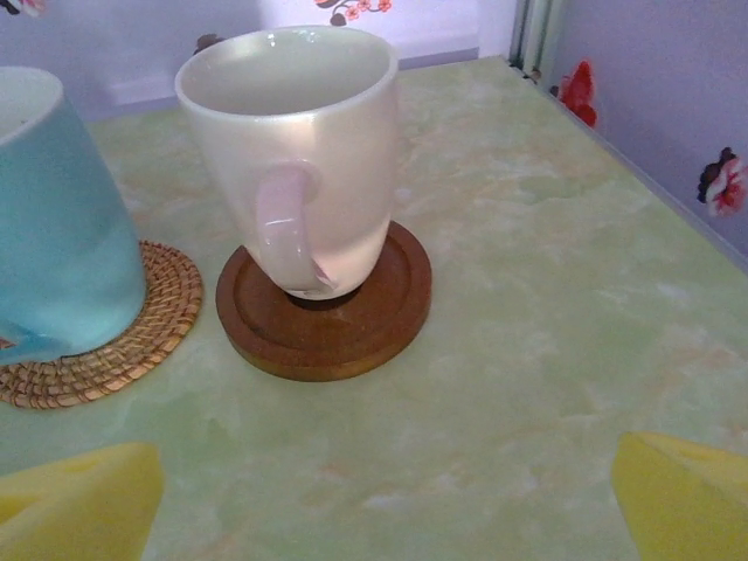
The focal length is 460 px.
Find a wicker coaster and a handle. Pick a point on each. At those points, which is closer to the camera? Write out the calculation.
Wicker coaster: pixel (71, 380), depth ≈ 20.3 cm
Handle: pixel (286, 262), depth ≈ 14.2 cm
Compare the depths: 14.2 < 20.3
Closer to the camera: handle
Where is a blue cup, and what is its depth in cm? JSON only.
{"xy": [71, 262], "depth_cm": 17.3}
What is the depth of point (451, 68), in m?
0.42
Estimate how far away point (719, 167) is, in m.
0.31
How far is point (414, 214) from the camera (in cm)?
27.8
